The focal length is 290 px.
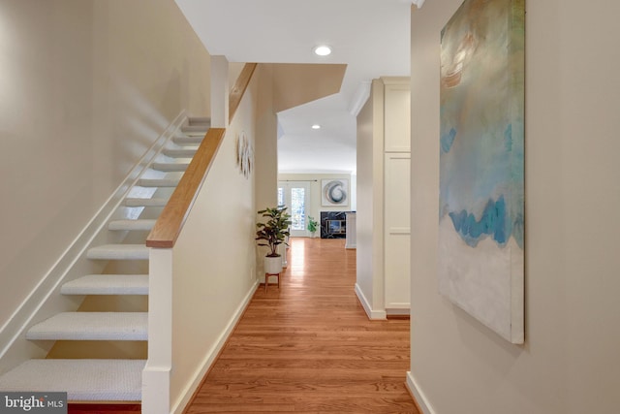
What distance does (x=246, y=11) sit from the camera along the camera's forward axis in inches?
72.6

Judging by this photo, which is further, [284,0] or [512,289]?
[284,0]

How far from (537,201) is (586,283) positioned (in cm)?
24

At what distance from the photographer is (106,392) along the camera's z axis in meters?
1.46

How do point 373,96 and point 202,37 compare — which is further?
point 373,96

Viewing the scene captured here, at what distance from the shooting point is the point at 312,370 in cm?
204

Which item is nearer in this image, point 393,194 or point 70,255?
point 70,255

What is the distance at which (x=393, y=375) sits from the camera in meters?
1.98

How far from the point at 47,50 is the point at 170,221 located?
1.54m

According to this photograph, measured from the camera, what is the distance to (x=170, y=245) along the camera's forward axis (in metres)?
1.42

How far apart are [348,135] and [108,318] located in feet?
14.9

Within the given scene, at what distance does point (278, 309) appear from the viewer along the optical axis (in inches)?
127

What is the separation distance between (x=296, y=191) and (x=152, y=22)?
26.4 ft

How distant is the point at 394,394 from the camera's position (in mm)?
1787

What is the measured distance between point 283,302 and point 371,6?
117 inches

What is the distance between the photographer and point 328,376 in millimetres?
1963

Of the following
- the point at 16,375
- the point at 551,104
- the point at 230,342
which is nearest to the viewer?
the point at 551,104

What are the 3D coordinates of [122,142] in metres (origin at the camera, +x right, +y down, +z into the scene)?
(-1.72, -0.60, 2.67)

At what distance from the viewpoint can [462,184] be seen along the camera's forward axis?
112 centimetres

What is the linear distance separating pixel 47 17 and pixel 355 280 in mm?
4304

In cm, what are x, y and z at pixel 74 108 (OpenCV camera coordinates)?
(-172, -72, 212)

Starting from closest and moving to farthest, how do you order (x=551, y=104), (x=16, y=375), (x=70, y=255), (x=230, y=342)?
1. (x=551, y=104)
2. (x=16, y=375)
3. (x=70, y=255)
4. (x=230, y=342)

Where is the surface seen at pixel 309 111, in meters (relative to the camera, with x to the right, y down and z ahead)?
(-0.01, -1.37, 4.20)
